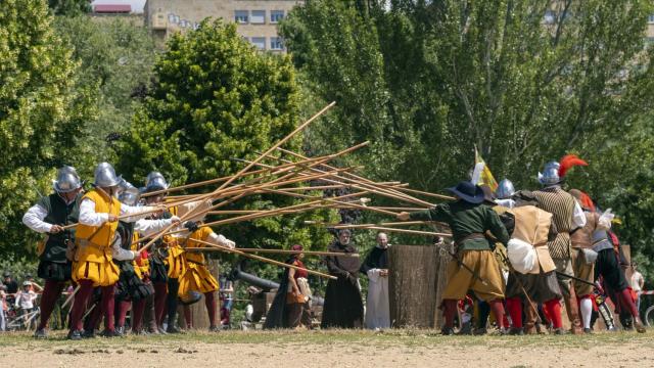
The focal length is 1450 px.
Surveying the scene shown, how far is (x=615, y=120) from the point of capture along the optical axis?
32.5 metres

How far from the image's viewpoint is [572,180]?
32.1 m

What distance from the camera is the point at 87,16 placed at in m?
55.7

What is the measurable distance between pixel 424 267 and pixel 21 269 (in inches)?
804

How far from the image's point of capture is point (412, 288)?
1786cm

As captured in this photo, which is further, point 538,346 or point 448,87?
point 448,87

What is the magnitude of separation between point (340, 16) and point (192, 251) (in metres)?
17.7

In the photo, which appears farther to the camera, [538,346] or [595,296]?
[595,296]

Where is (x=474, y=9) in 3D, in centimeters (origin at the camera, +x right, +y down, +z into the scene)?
(325, -384, 3183)

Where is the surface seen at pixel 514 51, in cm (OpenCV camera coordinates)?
(411, -290, 3170)

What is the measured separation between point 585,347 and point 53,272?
5.30 m

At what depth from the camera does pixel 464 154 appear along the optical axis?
107 feet

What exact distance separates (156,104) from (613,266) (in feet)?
61.3

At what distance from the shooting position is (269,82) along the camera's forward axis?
34812mm

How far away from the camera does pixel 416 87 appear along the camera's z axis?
33.8 m

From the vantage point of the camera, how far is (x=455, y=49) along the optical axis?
3212 cm

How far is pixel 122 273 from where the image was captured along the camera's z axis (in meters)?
15.0

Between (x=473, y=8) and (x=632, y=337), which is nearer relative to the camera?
(x=632, y=337)

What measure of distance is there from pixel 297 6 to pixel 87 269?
36466 millimetres

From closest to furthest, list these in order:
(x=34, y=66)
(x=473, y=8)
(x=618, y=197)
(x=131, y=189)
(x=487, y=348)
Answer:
1. (x=487, y=348)
2. (x=131, y=189)
3. (x=34, y=66)
4. (x=473, y=8)
5. (x=618, y=197)

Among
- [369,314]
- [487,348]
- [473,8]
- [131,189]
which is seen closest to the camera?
[487,348]

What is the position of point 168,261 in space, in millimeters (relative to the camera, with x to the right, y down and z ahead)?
(-1788, 868, 16266)

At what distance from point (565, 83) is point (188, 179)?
8857 millimetres
